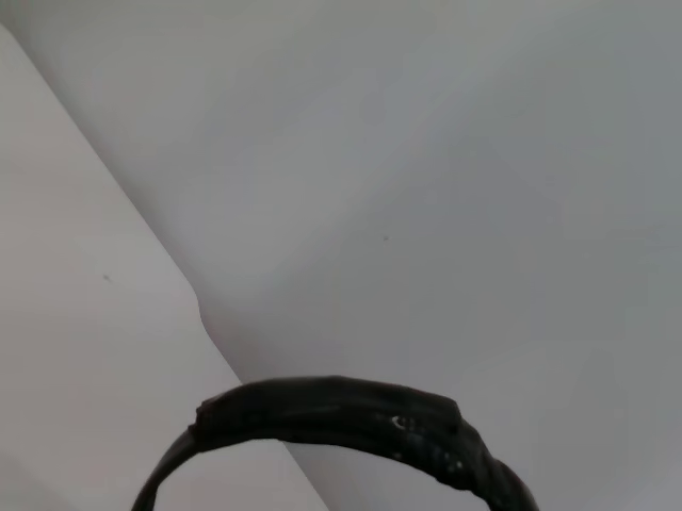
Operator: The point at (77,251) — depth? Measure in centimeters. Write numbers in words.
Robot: Forty-eight centimetres.
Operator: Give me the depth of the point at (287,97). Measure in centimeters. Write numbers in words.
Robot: Fifty-seven centimetres.
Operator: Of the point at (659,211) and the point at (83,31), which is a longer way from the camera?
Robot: The point at (83,31).
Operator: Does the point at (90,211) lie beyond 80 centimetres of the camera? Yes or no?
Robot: No.
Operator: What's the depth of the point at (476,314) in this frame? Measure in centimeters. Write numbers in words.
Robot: Forty-seven centimetres.
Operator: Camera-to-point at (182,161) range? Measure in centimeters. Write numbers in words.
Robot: Sixty-one centimetres.
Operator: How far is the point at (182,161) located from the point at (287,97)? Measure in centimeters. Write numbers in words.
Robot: Twelve centimetres.
